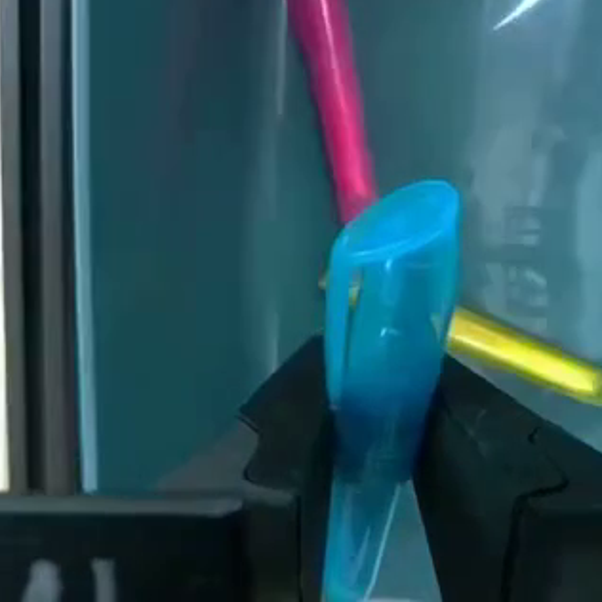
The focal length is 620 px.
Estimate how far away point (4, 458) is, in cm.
19.8
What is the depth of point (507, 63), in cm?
16.8
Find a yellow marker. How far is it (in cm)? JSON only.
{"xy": [484, 341], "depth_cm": 17.0}
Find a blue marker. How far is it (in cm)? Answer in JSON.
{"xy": [391, 288], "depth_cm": 6.7}
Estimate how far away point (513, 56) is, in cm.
16.8
